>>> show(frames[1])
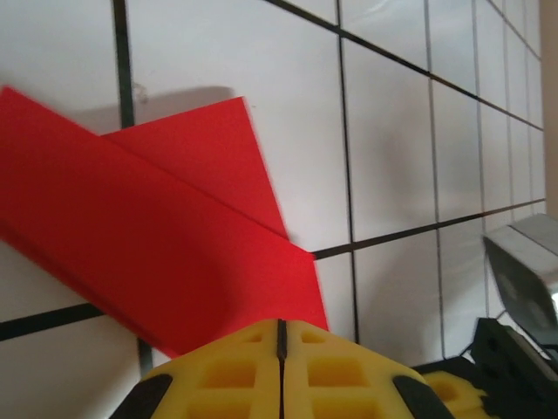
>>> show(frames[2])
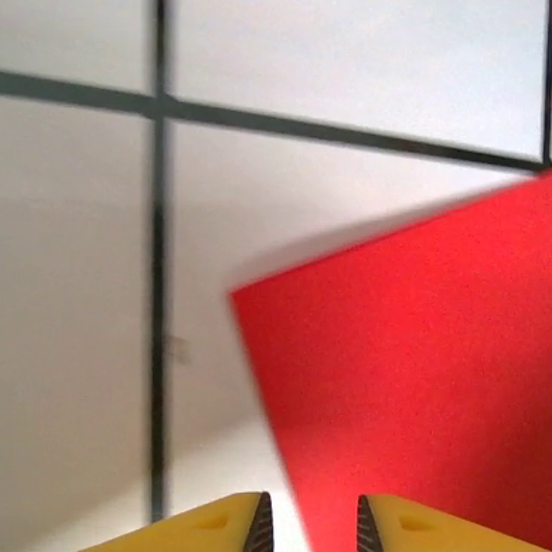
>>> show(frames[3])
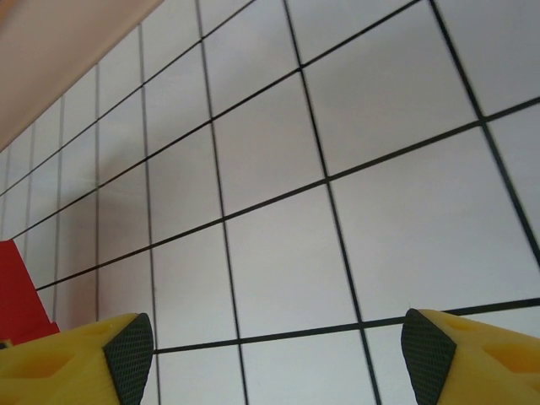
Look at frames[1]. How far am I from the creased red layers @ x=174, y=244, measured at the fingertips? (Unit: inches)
1.6 inches
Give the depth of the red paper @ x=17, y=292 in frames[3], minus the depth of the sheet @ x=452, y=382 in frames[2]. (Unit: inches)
7.8 inches
